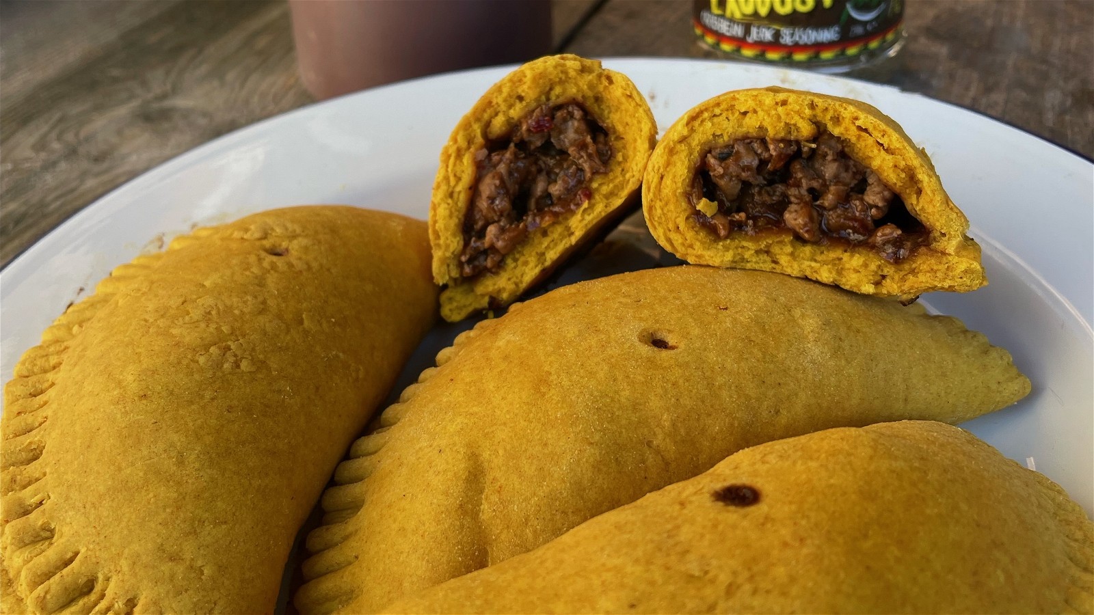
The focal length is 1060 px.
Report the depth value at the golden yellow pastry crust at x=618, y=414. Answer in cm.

20.0 cm, roughly.

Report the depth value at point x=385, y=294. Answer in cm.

24.0 cm, roughly.

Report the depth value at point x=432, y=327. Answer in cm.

25.8 cm, roughly.

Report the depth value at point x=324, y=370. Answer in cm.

22.1 cm, roughly.

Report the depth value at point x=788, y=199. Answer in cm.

21.7 cm, roughly.

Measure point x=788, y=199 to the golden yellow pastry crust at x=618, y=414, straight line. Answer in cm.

My estimate is 5.8 cm.

